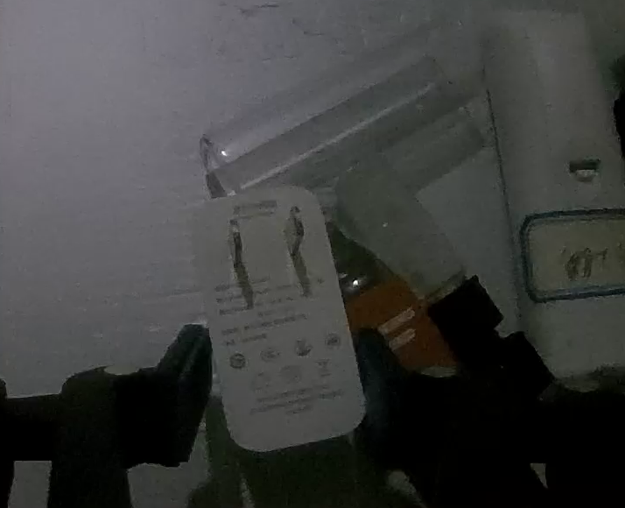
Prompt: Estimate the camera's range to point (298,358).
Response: Point (298,358) sits about 13.1 cm away.

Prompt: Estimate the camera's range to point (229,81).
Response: Point (229,81) sits about 21.8 cm away.

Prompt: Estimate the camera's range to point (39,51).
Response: Point (39,51) sits about 21.3 cm away.

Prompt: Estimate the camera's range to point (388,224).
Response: Point (388,224) sits about 20.8 cm away.

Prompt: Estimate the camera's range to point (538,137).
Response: Point (538,137) sits about 21.0 cm away.

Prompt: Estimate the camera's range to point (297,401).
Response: Point (297,401) sits about 12.8 cm away.

